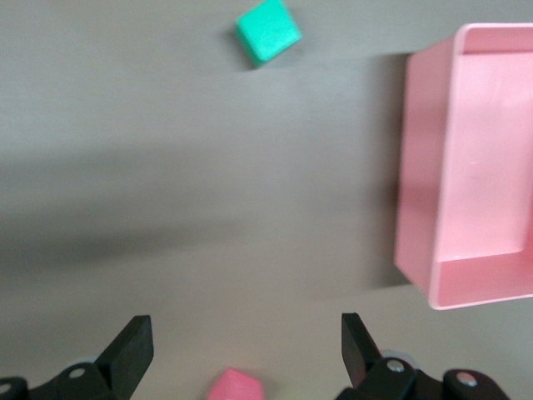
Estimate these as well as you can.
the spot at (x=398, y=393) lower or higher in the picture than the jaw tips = lower
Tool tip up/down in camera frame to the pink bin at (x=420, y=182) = up
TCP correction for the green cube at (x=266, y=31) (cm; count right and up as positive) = (1.1, 21.3)
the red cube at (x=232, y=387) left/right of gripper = left
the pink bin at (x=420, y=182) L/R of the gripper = right
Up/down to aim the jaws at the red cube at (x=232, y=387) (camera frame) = down
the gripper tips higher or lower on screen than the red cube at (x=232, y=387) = higher
